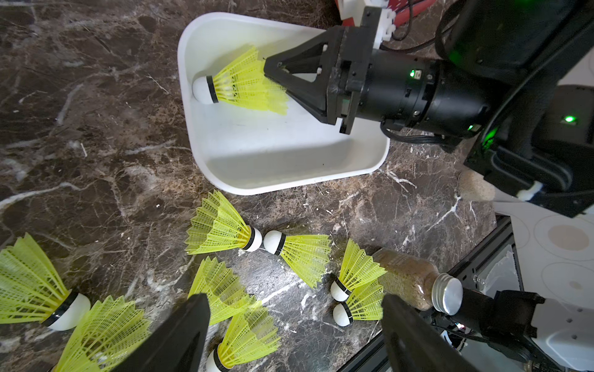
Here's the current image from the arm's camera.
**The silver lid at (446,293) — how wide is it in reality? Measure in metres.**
0.039 m

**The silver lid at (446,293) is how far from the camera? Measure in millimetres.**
246 mm

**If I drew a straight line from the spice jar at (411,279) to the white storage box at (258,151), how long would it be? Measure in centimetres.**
25.5 cm

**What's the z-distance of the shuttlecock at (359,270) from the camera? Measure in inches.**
11.1 in

